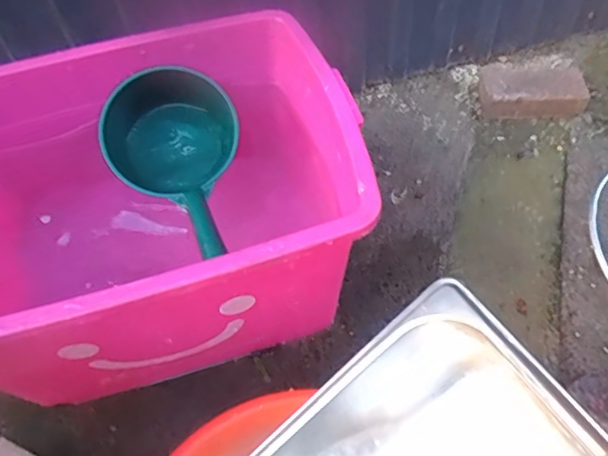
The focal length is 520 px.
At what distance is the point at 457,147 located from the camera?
3.516 ft

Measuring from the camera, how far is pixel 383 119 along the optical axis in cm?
113.5

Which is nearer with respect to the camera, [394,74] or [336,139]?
[336,139]

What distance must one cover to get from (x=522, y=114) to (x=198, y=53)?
0.688 metres

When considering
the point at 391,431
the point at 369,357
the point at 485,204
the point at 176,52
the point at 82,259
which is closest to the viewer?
the point at 369,357

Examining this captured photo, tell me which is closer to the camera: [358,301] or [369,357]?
[369,357]

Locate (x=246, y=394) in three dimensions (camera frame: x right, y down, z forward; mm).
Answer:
(-88, 257, 805)

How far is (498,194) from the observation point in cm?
99.7

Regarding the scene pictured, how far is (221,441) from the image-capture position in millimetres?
628

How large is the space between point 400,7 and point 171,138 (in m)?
0.561

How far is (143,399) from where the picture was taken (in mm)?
804

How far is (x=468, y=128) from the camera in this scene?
109.9 cm

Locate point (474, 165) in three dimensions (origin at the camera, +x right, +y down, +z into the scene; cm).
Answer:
(34.1, -12.5, 104.6)

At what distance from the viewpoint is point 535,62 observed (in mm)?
1225

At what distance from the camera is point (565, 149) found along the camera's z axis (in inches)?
41.50

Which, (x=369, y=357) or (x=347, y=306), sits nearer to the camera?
(x=369, y=357)

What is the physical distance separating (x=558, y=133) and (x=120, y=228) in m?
0.882

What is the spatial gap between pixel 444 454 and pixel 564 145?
831mm

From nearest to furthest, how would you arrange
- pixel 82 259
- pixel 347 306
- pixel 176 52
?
pixel 82 259
pixel 176 52
pixel 347 306

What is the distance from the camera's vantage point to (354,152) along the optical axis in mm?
615

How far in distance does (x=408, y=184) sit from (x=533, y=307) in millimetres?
322

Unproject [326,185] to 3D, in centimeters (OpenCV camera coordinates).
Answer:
(3.2, -5.9, 72.7)

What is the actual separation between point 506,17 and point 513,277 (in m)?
0.601
